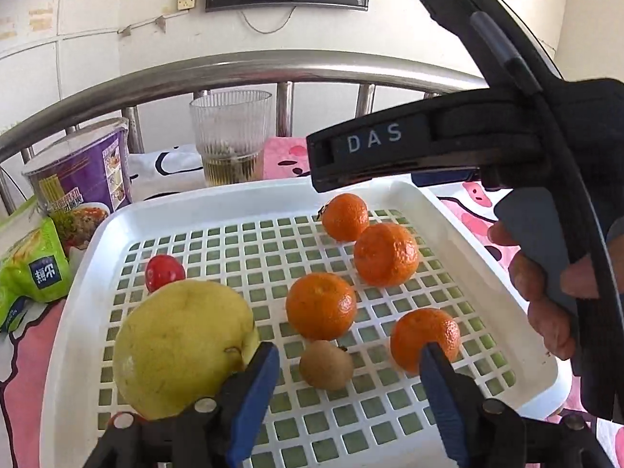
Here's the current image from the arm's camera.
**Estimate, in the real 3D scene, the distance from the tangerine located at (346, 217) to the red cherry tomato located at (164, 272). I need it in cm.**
13.6 cm

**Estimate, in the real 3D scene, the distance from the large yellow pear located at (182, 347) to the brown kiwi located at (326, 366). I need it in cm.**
7.4 cm

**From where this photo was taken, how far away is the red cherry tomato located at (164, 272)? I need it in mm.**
164 mm

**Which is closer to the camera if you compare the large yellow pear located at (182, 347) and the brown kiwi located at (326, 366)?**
the large yellow pear

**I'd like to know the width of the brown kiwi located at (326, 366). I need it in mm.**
28 mm

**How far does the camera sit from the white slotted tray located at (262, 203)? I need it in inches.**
9.9 in

